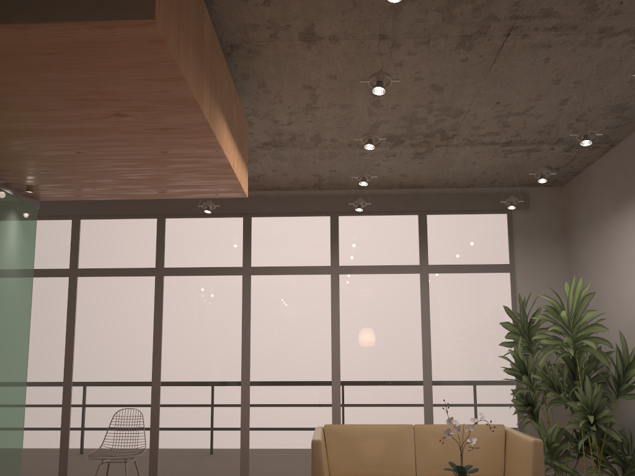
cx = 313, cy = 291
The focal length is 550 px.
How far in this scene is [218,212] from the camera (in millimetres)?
6395

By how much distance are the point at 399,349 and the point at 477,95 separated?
2.95 m

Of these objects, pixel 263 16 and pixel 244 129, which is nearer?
pixel 263 16

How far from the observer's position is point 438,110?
4404 mm

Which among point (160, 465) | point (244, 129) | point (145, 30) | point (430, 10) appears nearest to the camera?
point (145, 30)

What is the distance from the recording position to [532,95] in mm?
4156

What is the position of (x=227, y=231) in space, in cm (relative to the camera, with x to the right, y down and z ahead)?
(-101, -70, 641)

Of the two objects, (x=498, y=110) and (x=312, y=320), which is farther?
(x=312, y=320)

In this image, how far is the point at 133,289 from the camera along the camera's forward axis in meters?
6.36

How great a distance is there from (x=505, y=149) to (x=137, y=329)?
4385 millimetres

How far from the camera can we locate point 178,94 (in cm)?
252

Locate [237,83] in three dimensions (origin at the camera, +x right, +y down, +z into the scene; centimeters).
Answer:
(-55, -150, 396)

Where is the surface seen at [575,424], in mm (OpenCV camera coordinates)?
(2154, 1094, 4497)

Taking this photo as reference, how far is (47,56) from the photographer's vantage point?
221 cm

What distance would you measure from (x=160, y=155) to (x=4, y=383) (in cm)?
190

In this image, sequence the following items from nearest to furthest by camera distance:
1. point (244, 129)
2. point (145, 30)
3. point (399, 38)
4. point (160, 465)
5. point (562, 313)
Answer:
point (145, 30)
point (399, 38)
point (244, 129)
point (562, 313)
point (160, 465)

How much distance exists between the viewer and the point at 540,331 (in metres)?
4.82

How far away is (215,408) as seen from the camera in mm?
6148

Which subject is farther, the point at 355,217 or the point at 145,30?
the point at 355,217

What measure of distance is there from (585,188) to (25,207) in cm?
530

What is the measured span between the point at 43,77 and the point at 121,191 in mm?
1599

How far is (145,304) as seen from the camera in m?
6.33

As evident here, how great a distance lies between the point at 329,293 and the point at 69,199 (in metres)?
3.03
